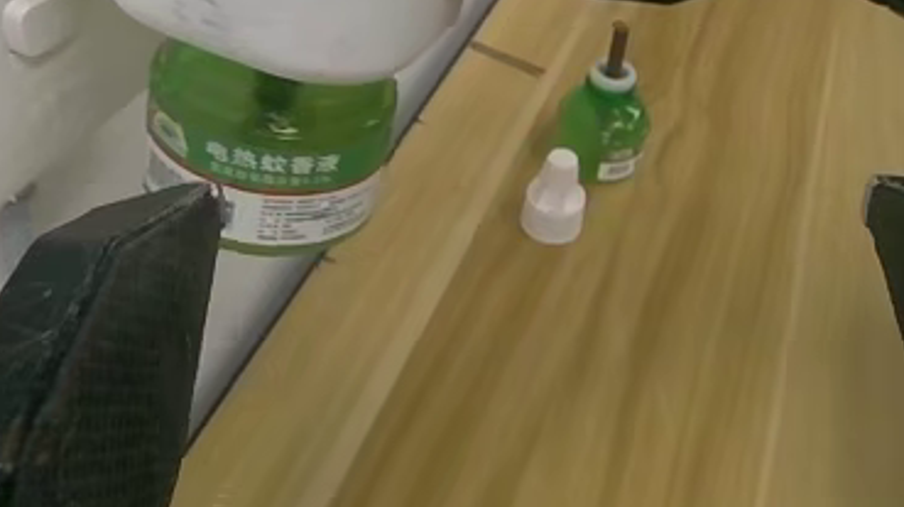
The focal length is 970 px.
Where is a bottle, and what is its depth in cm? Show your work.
Location: (295, 155)
Edges: (151, 136), (378, 176)
Size in the image = sqrt((378 - 151)^2 + (176 - 136)^2) = 230 px
Physical size: about 3.6 cm
Depth = focal length * physical size / size in the image = 970 * 3.6 / 230 = 15.2 cm
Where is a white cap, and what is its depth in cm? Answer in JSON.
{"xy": [557, 199], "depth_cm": 37.9}
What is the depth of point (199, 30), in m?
0.131
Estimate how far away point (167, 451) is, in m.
0.083
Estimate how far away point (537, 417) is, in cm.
32.6
